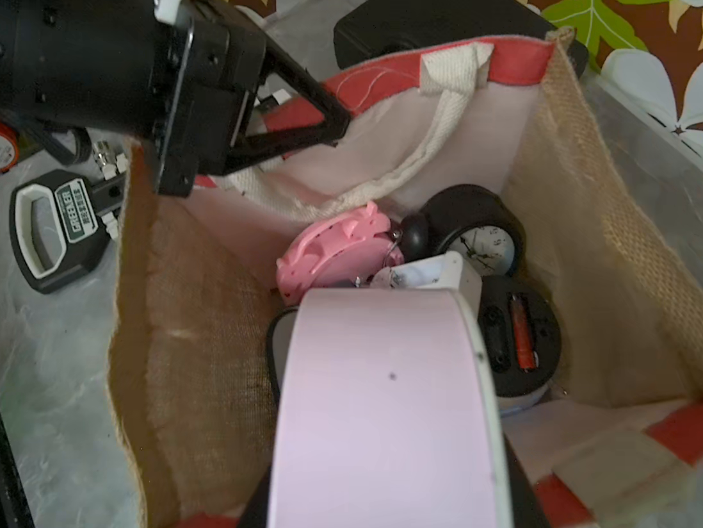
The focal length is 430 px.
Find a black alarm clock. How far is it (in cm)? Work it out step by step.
Location: (465, 222)
Edge pixels: (407, 216), (524, 239)
Size in pixels = sqrt((524 - 407)^2 + (239 - 216)^2) = 119 px
True size: about 9.6 cm
Depth = focal length * true size / size in pixels = 430 * 9.6 / 119 = 34.7 cm
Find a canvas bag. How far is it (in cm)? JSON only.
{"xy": [525, 120], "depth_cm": 27.4}
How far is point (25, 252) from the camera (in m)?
0.43
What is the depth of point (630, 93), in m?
0.55
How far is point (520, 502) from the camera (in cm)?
7.7
